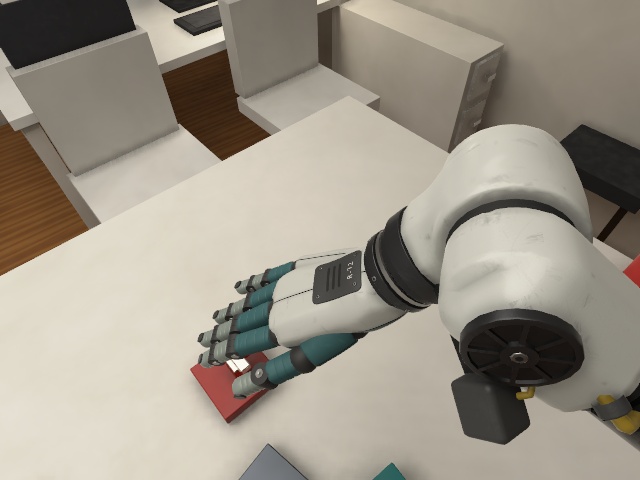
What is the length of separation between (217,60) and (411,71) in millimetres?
1861

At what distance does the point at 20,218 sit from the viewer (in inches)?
86.12

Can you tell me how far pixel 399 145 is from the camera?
1004 millimetres

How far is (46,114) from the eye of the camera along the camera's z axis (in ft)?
4.490

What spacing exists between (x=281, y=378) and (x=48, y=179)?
2.615 m

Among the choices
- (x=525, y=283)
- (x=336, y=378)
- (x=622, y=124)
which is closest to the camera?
(x=525, y=283)

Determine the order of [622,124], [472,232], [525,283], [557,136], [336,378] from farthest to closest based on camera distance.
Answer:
1. [557,136]
2. [622,124]
3. [336,378]
4. [472,232]
5. [525,283]

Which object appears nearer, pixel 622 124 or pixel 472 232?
pixel 472 232

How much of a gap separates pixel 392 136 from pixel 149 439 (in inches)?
31.96

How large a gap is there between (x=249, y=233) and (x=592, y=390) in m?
0.718

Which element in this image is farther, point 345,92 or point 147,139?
point 345,92

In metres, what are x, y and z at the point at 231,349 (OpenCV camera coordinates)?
(-0.069, 0.085, 0.324)

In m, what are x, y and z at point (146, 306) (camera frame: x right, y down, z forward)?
(-0.305, 0.117, 0.731)

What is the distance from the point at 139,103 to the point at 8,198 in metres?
1.300

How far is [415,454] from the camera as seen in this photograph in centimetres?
57.2

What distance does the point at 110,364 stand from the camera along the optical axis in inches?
26.15

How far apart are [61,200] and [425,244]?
8.272 feet

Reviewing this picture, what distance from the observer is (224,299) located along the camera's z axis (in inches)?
29.02

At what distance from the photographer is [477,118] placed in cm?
200.3

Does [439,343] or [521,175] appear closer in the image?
[521,175]

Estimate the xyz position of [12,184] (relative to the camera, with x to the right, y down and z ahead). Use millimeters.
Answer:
(-1745, -315, 2359)

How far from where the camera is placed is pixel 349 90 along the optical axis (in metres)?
1.902

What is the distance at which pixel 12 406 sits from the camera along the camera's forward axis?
2.050 ft
